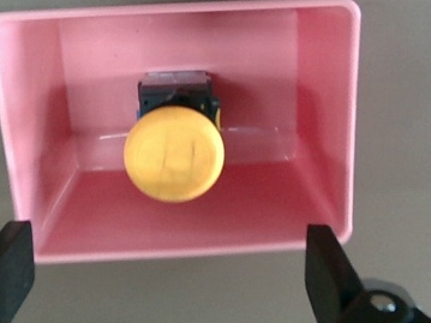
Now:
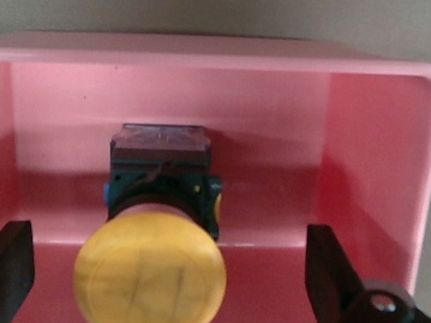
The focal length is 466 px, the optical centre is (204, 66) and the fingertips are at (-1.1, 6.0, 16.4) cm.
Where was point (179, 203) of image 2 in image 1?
[189, 107]
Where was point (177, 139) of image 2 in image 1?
[186, 78]
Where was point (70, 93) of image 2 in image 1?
[104, 52]
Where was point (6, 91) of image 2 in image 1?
[59, 55]
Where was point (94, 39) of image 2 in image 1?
[121, 6]
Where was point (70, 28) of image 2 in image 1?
[102, 3]
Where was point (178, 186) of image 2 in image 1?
[189, 102]
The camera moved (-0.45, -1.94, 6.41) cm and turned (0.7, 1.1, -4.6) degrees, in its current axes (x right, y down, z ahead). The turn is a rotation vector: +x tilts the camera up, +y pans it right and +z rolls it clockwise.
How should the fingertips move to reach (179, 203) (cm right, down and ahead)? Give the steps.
Match in image 1: (189, 107)
Lens distortion: small
Corrected for the turn = (189, 107) rotated by (-0.7, -1.1, 4.6) degrees = (177, 111)
Shift in y = 111 − 203 = -92 px
Pixels from centre = 111 − 66 = 45 px
Depth = (focal length × move down − pixels from centre × move ahead) ÷ shift = (466 × (-1.94) − 45 × 6.41) ÷ (-92) = (-904.04 − 288.45) ÷ (-92) = -1192.49 ÷ (-92) = 13.0 cm
Right of the camera = (x − centre x) × depth ÷ focal length = (179 − 204) × 13.0 ÷ 466 = -0.7 cm
Down from the camera = (y − centre y) × depth ÷ focal length = (203 − 66) × 13.0 ÷ 466 = 3.8 cm
Offset = (right, down, depth) − fingertips = (-0.7, 3.8, 13.0) − (-1.1, 6.0, 16.4) = (0.4, -2.2, -3.4) cm
Between the fingers? no
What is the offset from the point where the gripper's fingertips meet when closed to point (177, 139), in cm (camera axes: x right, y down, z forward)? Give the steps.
Match in image 1: (186, 78)
Lens distortion: small
Corrected for the turn = (186, 78) rotated by (-0.7, -1.1, 4.6) degrees = (176, 82)
Shift in y = 82 − 139 = -57 px
Pixels from centre = 82 − 66 = 16 px
Depth = (focal length × move down − pixels from centre × move ahead) ÷ shift = (466 × (-1.94) − 16 × 6.41) ÷ (-57) = (-904.04 − 102.56) ÷ (-57) = -1006.6 ÷ (-57) = 17.7 cm
Right of the camera = (x − centre x) × depth ÷ focal length = (177 − 204) × 17.7 ÷ 466 = -1.0 cm
Down from the camera = (y − centre y) × depth ÷ focal length = (139 − 66) × 17.7 ÷ 466 = 2.8 cm
Offset = (right, down, depth) − fingertips = (-1.0, 2.8, 17.7) − (-1.1, 6.0, 16.4) = (0.1, -3.2, 1.3) cm
Between the fingers? no
